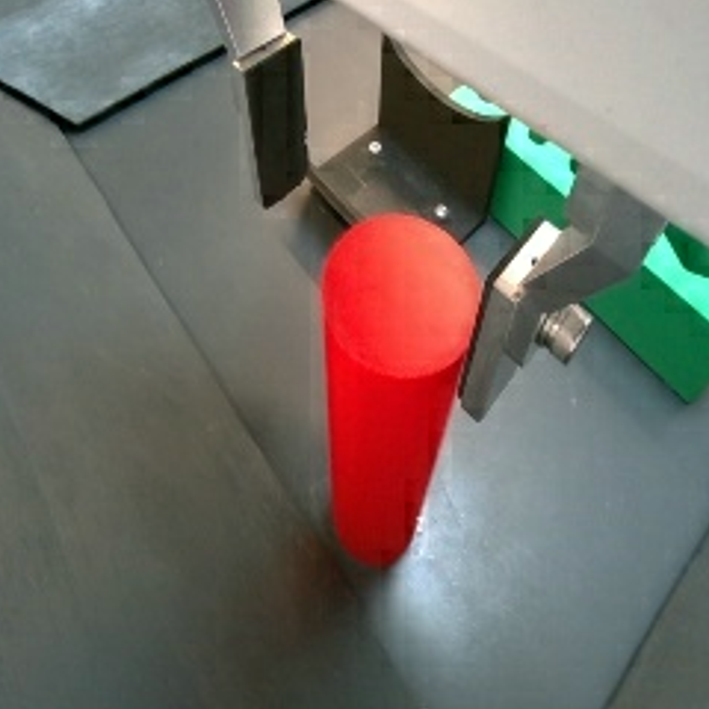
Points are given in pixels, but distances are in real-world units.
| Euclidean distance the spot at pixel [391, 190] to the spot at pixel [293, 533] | 22.4 centimetres |
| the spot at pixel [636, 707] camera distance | 21.7 centimetres |
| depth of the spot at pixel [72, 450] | 19.6 centimetres |
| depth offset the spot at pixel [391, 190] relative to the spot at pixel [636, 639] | 13.2 centimetres |
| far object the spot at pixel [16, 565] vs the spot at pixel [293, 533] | the spot at pixel [293, 533] |
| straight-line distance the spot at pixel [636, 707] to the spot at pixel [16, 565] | 26.6 centimetres |
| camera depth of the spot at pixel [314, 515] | 26.8 centimetres |
